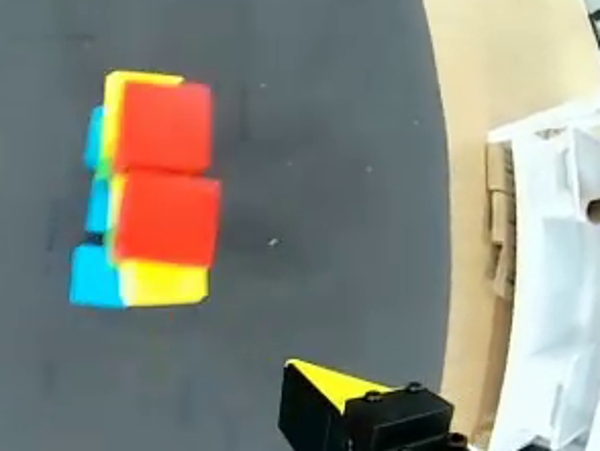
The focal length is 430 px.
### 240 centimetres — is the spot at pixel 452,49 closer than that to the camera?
yes

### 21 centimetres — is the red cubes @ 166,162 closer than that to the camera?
yes

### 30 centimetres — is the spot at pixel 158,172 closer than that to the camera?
yes

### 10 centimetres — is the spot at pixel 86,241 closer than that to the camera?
no

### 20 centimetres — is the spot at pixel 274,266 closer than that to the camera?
no

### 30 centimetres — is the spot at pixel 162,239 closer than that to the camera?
yes

